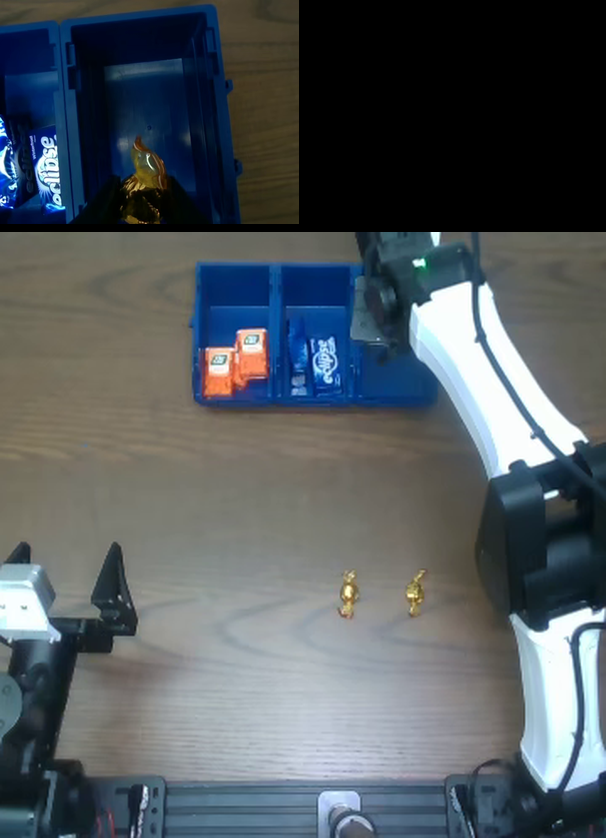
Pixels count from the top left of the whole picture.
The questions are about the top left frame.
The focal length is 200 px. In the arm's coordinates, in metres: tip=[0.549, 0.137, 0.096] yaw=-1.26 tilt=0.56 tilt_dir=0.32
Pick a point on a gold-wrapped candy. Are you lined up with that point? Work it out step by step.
Gold-wrapped candy: pixel (147, 167)
Spot straight below the gripper: (146, 176)
Error right in the picture ~ 0.000 m
Error up in the picture ~ 0.009 m
Picture right, in the arm's axes = (cos(yaw), sin(yaw)) = (cos(-1.26), sin(-1.26)) = (0.306, -0.952)
Picture up, in the arm's axes = (-sin(yaw), cos(yaw)) = (0.952, 0.306)
Move = error right * picture right + error up * picture up = 0.000 * (0.306, -0.952) + 0.009 * (0.952, 0.306) = (0.009, 0.003) m
Target = tip + move = (0.549, 0.137) + (0.009, 0.003) = (0.558, 0.140) m
Distance to move = sqrt(0.009**2 + 0.003**2) = 0.009 m
Lined up (within 0.02 m)? 0.009 < 0.02, so yes
